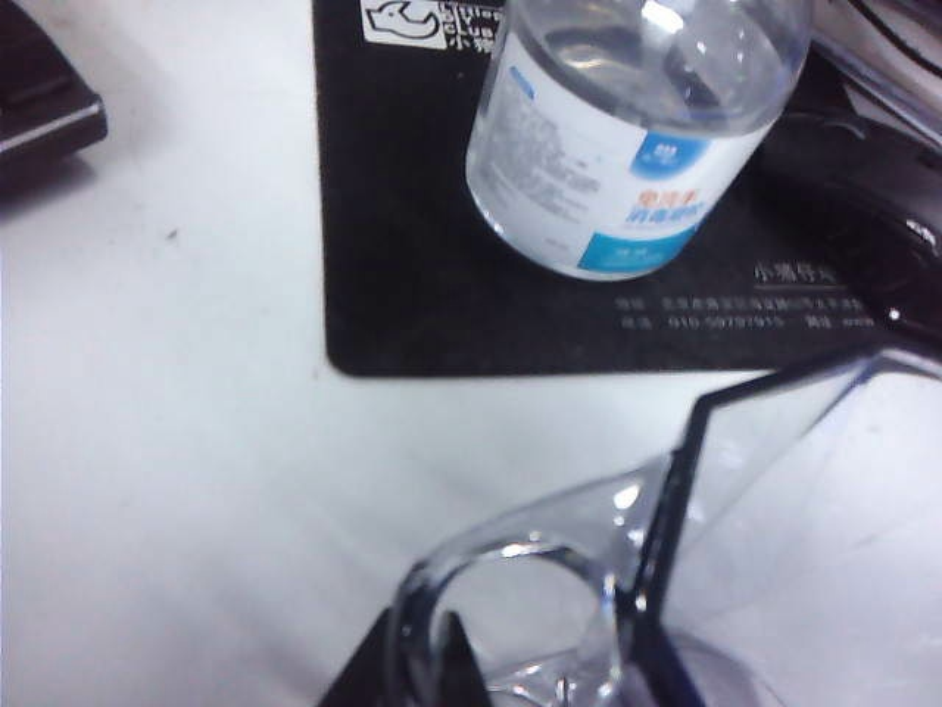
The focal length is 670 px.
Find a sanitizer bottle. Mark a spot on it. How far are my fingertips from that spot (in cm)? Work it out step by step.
Where the fingertips would meet: at (418, 623), depth ≈ 9.5 cm
Sanitizer bottle: at (633, 124), depth ≈ 16.8 cm
Ahead = object depth − fingertip depth = 16.8 − 9.5 = 7.3 cm
Right of the fingertips ≈ 4.7 cm
Down from the fingertips ≈ -9.6 cm
Total distance = √(ahead² + right² + down²) = √(7.3² + 4.7² + (-9.6)²) = 12.9 cm
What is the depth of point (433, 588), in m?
0.159
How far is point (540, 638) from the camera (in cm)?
16.0
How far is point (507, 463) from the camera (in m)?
0.184
